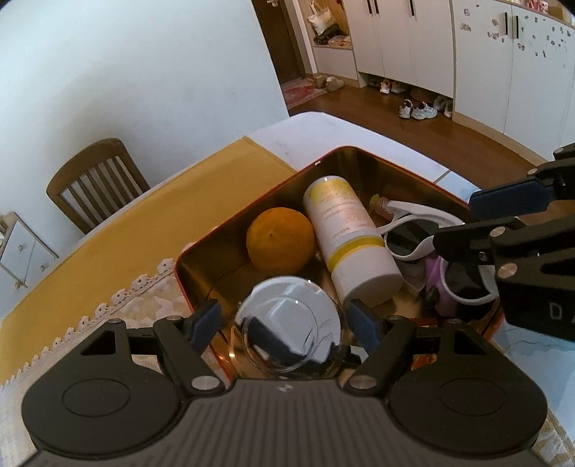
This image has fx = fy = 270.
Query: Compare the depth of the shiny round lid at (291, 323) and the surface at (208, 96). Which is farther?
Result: surface at (208, 96)
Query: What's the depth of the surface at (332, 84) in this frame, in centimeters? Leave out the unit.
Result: 220.8
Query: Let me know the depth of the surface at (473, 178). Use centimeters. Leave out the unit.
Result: 116.6
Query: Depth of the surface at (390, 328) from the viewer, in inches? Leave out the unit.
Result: 3.8
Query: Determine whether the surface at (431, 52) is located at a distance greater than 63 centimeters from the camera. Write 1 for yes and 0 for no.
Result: 1
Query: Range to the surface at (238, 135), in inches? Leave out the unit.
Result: 43.7
